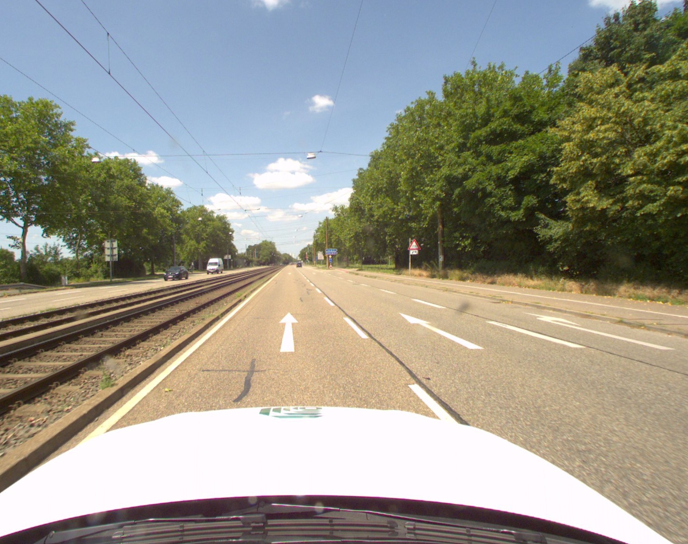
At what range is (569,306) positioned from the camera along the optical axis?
1304 cm

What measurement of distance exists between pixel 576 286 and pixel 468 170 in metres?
8.46

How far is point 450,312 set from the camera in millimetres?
12386

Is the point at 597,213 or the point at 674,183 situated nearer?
the point at 674,183

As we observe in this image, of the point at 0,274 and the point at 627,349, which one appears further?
the point at 0,274

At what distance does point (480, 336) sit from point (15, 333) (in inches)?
390

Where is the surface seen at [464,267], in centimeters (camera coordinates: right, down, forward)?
(948, -39, 3350)

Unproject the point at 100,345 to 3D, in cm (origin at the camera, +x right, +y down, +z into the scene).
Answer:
(-478, 143, 696)

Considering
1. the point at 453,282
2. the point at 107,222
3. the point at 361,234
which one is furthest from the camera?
the point at 361,234

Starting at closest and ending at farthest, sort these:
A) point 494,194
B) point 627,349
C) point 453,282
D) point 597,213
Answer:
1. point 627,349
2. point 597,213
3. point 494,194
4. point 453,282

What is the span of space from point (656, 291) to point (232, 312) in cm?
1320

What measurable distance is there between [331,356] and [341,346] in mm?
755

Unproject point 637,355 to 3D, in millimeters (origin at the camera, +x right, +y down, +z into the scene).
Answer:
(4546, 1288, 6967)

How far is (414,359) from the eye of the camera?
639 centimetres

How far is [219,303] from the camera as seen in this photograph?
566 inches

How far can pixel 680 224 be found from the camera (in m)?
13.1

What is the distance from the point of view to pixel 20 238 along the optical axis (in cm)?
3044

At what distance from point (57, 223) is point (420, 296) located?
1283 inches

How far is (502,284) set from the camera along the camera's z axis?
2230 centimetres

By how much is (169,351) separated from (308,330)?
134 inches

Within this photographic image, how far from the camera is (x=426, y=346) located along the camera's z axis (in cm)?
728

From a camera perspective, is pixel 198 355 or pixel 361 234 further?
pixel 361 234

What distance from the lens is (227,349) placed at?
6.73m
